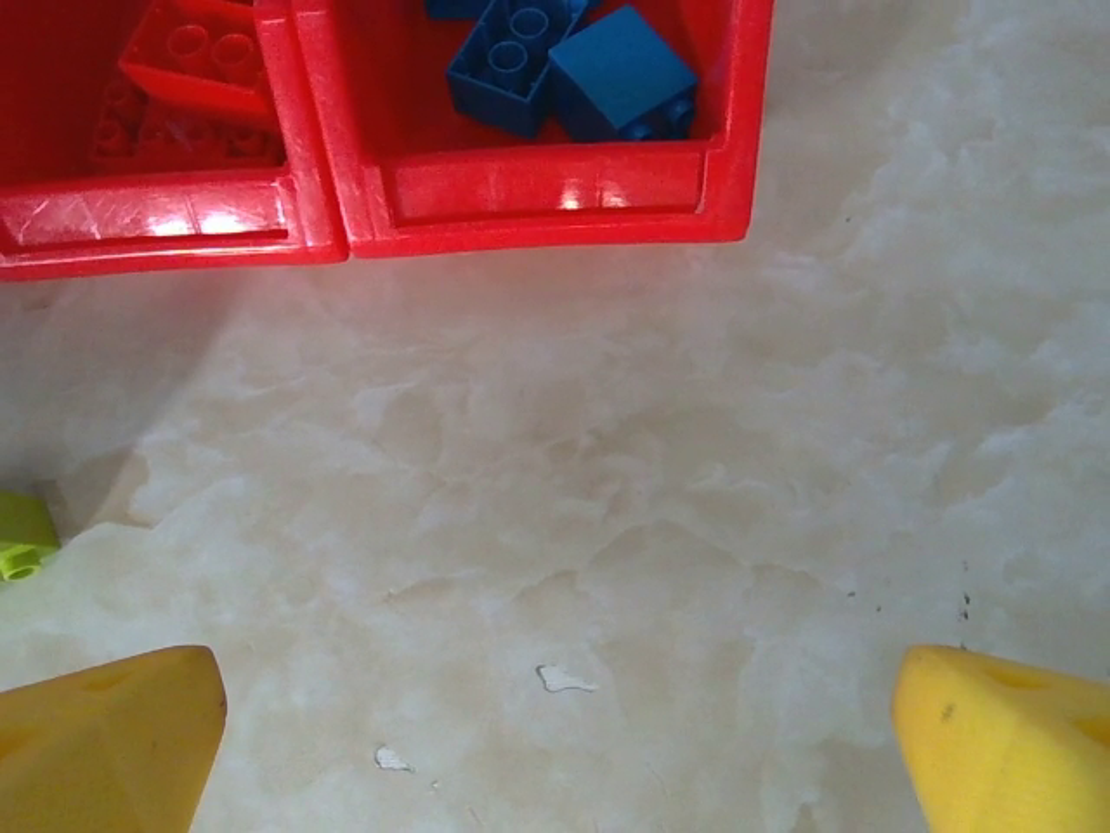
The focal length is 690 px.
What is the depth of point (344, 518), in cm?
21.3
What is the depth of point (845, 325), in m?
0.221
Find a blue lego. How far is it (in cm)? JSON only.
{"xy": [621, 87], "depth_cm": 21.1}
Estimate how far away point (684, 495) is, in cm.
20.8
